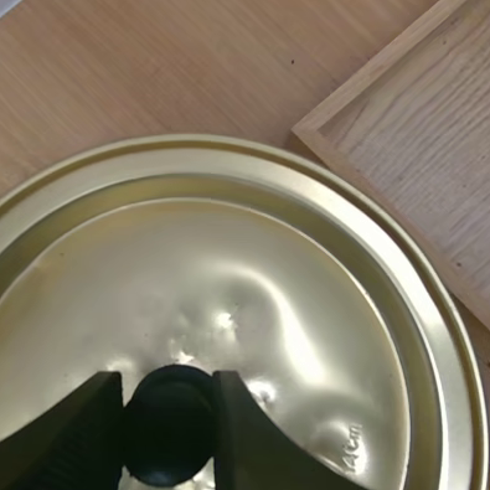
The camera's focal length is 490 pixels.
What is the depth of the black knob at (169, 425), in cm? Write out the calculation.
Real size ≈ 3.0 cm
Edges: (169, 365), (169, 486)
Size in pixels = 486 − 365 = 121 px
Distance = focal length × real size ÷ size in pixels = 490 × 3.0 ÷ 121 = 12.1 cm
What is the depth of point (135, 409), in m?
0.118
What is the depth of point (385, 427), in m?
0.138
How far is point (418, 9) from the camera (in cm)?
23.5
